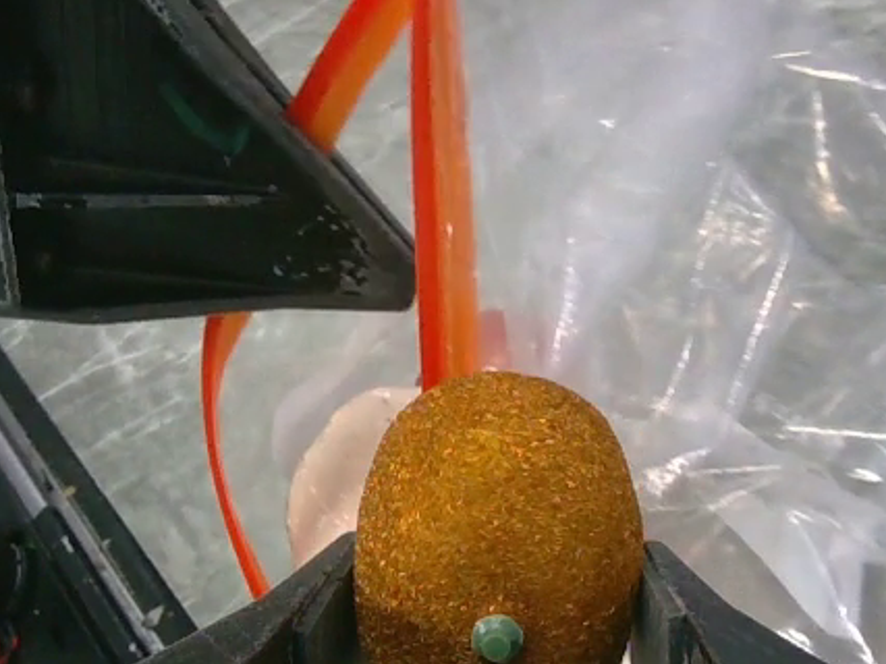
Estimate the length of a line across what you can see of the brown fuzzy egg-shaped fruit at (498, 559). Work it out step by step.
True span ≈ 4.2 cm
Edges: (355, 559), (642, 559)
Apparent span = 642 − 355 = 287 px
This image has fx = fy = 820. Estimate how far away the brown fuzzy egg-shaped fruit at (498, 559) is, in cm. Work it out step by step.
Distance from the camera = focal length × true span ÷ apparent span = 820 × 4.2 ÷ 287 = 12.0 cm
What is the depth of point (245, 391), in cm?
41.5
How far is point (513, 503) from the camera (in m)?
0.114
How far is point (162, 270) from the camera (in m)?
0.157
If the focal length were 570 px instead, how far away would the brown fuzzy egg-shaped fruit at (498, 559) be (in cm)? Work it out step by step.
Distance from the camera = focal length × true span ÷ apparent span = 570 × 4.2 ÷ 287 = 8.3 cm
